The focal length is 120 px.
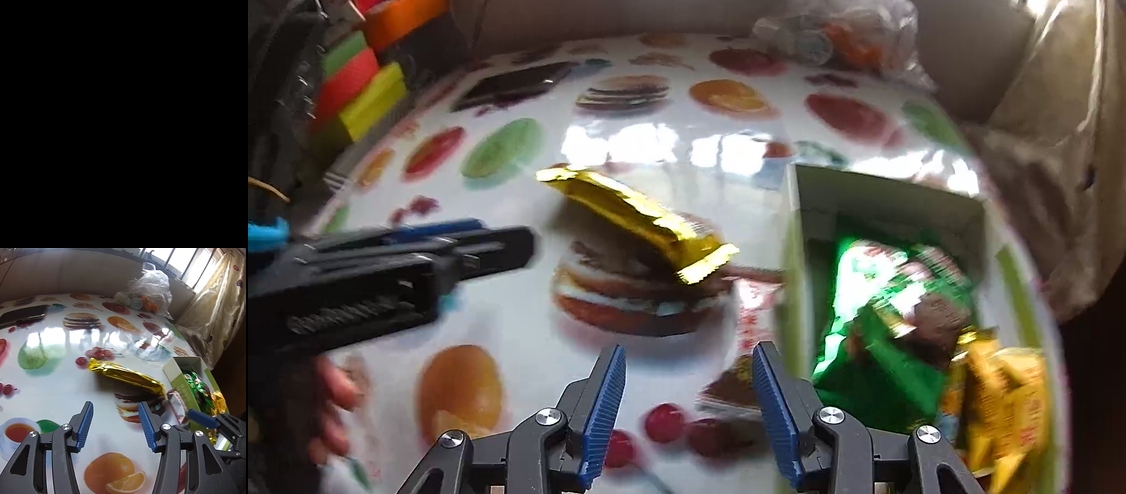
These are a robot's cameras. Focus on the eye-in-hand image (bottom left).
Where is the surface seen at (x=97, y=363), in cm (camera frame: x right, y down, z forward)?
(-3.8, -1.2, 17.2)

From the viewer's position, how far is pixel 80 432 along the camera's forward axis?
68mm

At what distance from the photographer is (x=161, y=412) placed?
0.576 feet

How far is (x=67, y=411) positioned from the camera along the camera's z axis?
12.9 centimetres

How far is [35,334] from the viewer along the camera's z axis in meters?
0.178

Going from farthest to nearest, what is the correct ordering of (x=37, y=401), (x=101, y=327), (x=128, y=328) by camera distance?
(x=128, y=328) > (x=101, y=327) > (x=37, y=401)

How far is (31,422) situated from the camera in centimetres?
10.0

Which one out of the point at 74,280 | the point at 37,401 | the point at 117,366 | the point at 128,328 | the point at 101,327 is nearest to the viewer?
the point at 37,401

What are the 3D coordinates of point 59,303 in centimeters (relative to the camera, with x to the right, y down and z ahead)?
(-19.1, -21.3, 27.6)

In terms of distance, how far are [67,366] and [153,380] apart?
135mm

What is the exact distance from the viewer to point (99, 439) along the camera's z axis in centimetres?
12.2

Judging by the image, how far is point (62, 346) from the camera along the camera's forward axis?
0.185m

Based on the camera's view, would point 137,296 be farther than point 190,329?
No

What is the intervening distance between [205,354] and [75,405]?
73.9cm

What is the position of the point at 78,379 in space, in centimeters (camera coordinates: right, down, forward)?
(-6.4, 1.2, 16.0)

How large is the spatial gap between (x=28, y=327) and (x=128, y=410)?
0.269m

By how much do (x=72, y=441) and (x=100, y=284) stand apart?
1.698 ft

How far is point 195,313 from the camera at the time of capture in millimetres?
567

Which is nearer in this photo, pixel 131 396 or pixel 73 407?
pixel 73 407

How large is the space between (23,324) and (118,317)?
10.18 inches

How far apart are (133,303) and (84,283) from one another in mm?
217

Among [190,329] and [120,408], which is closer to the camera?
[120,408]

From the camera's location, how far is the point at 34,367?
14.2 centimetres
